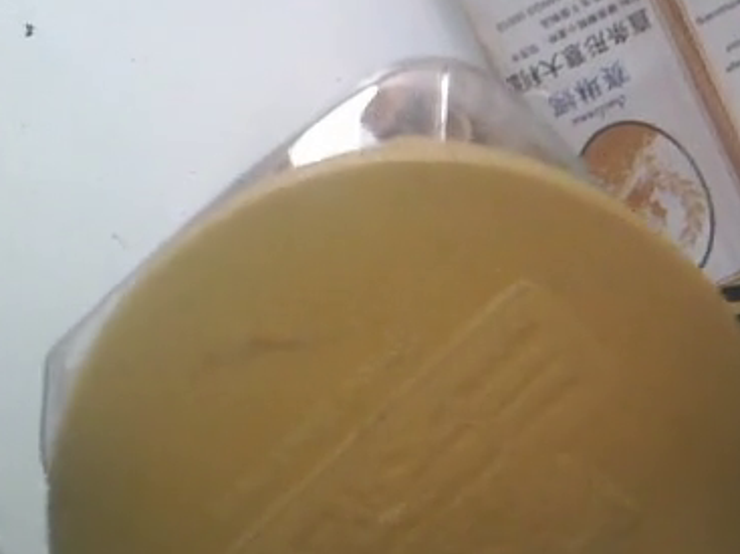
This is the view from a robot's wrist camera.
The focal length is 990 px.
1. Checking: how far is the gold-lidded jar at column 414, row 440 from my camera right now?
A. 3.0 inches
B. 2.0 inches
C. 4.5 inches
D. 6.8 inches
C
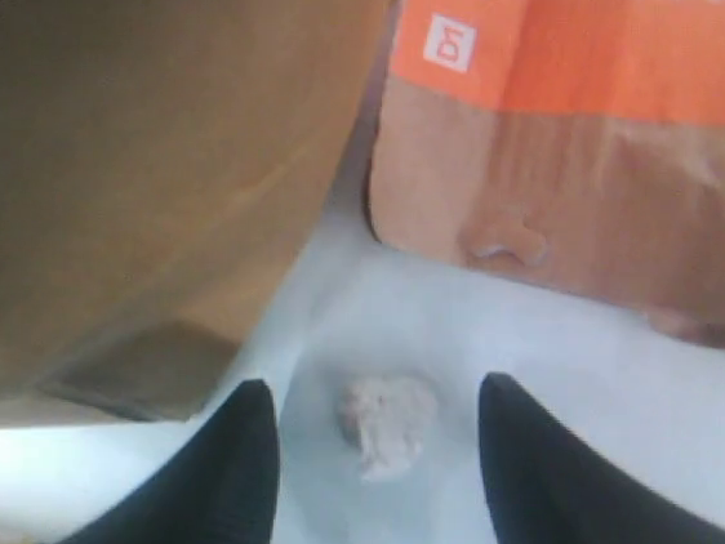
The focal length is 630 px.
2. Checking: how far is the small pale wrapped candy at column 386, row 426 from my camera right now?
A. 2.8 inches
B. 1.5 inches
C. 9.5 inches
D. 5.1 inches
D
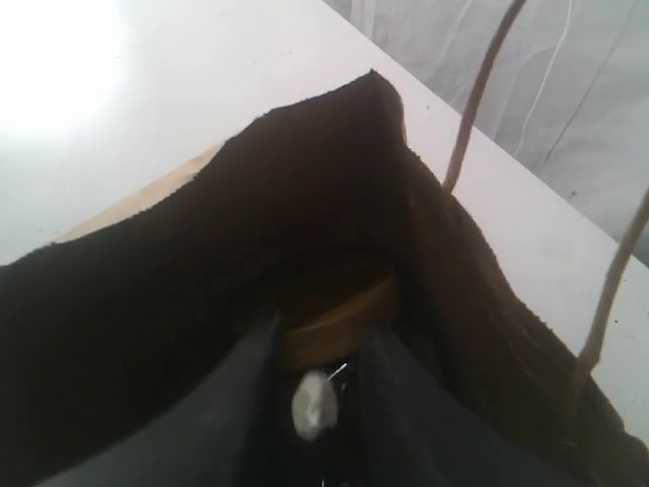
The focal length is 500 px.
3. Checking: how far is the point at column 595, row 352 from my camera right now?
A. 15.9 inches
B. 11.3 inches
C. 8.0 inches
A
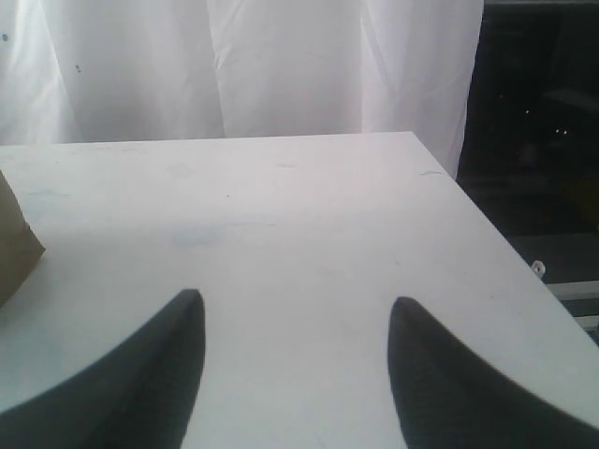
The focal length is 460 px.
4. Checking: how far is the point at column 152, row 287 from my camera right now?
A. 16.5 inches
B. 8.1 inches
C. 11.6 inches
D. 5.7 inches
A
